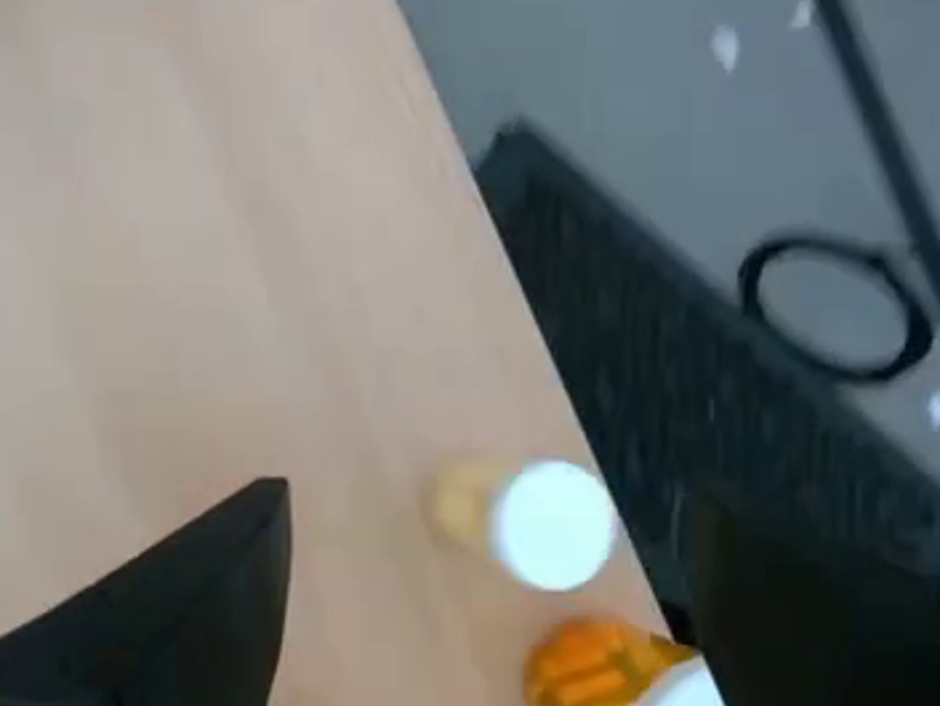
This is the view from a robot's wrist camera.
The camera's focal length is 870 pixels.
| measured fingertip distance to the white cap at (549, 518) | 71 mm. |
